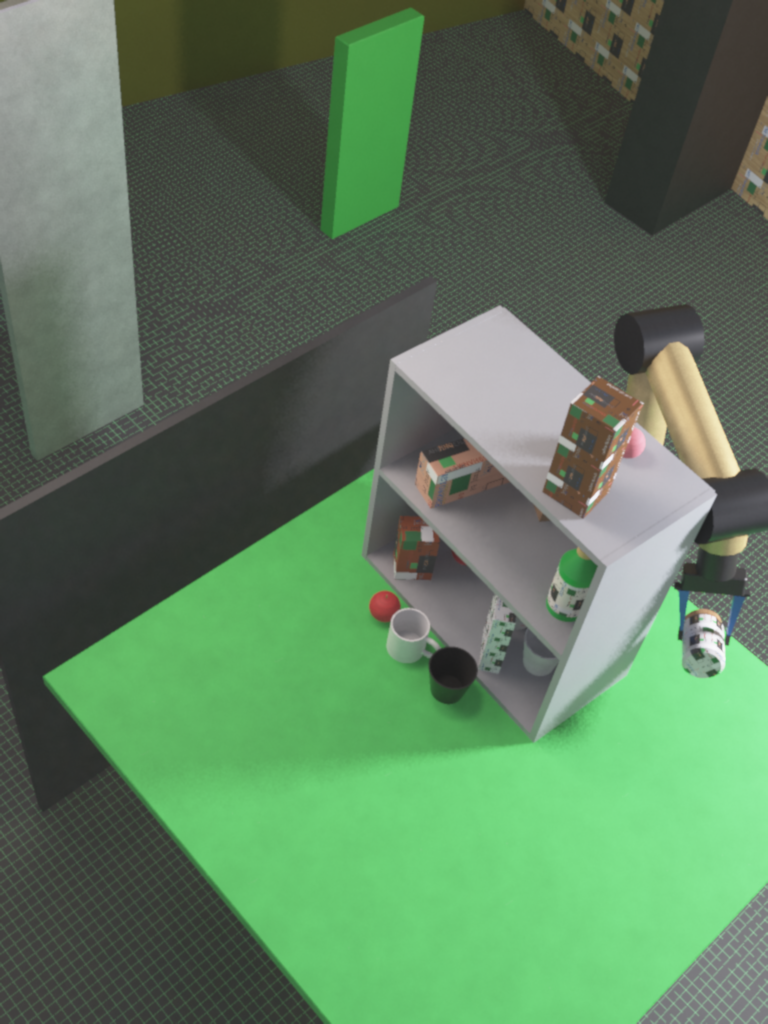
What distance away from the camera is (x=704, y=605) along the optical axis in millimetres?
3435

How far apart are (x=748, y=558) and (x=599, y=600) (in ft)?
6.057

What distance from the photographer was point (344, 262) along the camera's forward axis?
4.192 m

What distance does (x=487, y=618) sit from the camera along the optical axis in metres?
2.279

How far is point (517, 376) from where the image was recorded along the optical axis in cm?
200.3

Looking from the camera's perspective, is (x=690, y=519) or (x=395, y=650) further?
(x=395, y=650)

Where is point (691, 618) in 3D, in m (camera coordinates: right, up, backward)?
(0.546, -0.189, -2.167)

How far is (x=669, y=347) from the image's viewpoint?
80.77 inches

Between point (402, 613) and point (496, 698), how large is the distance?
0.232m

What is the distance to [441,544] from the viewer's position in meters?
2.438

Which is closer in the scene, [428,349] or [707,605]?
[428,349]

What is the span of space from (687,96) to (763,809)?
2.699m

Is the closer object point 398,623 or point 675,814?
point 675,814

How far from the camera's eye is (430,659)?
219.4 centimetres

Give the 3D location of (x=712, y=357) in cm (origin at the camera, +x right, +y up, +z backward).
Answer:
(109.9, 51.7, -408.3)

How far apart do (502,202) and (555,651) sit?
2851mm

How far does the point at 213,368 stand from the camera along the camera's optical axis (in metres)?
3.814

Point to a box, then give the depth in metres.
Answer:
[455, 473], 2.100 metres
